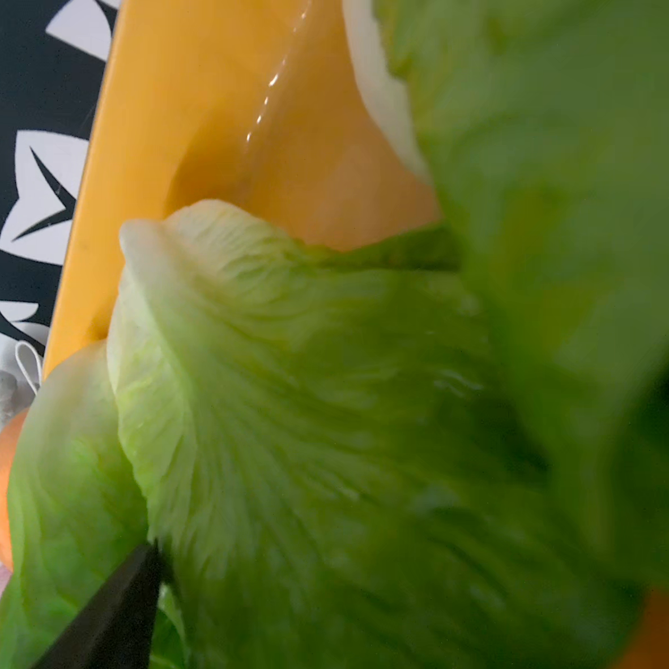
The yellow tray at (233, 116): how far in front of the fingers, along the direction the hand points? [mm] 130
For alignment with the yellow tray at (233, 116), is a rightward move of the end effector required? No
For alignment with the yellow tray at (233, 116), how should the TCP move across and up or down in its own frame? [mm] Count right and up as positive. [-25, 96]
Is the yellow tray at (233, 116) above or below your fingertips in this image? Above
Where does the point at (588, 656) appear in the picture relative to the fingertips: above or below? Below
